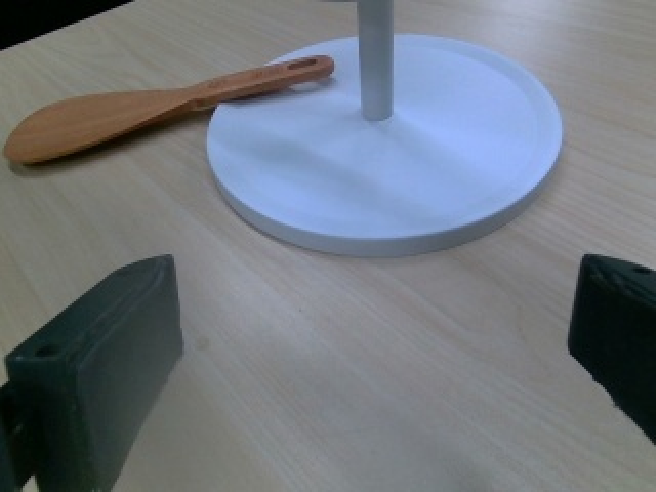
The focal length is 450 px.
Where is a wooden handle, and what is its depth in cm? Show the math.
Position in the image: (265, 78)
Edge pixels: (193, 97), (333, 62)
Size in pixels = sqrt((333 - 193)**2 + (97 - 62)**2) = 144 px
Physical size ~ 9.3 cm
Distance = focal length * physical size / size in pixels = 450 * 9.3 / 144 = 29.1 cm
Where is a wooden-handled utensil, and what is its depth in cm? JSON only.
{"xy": [72, 126], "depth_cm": 29.5}
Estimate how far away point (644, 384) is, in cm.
7.6
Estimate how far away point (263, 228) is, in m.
0.23
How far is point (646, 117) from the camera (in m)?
0.26
